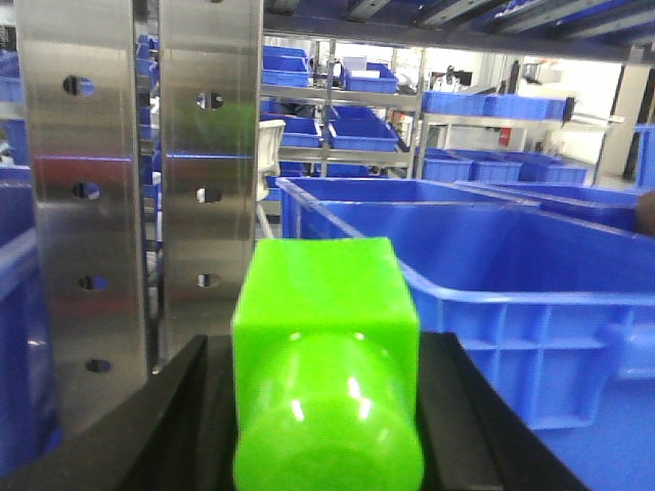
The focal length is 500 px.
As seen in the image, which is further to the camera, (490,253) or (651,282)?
(490,253)

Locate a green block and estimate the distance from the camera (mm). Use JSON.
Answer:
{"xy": [325, 301], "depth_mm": 95}

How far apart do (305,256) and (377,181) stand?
0.916 m

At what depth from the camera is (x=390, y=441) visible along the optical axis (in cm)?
7.7

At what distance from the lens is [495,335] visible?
0.266m

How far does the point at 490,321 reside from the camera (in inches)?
10.44

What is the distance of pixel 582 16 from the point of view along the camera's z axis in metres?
0.905

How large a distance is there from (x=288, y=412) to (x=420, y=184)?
948 mm

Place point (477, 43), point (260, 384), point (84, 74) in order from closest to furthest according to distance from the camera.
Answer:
point (260, 384), point (84, 74), point (477, 43)

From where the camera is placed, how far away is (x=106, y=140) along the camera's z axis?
241 millimetres

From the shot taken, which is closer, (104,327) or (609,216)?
(104,327)

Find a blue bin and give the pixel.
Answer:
(491, 292)

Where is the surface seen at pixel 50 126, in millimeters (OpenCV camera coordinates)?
(-121, -45, 235)

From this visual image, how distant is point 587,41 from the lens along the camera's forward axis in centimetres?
95.1

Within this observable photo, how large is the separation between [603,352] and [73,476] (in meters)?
0.286

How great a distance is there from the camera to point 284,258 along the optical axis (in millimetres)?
116

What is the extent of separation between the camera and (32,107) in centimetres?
24.0

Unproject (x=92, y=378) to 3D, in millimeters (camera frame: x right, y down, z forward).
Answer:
(-130, 91, 300)

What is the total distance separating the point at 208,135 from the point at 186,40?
0.052 meters
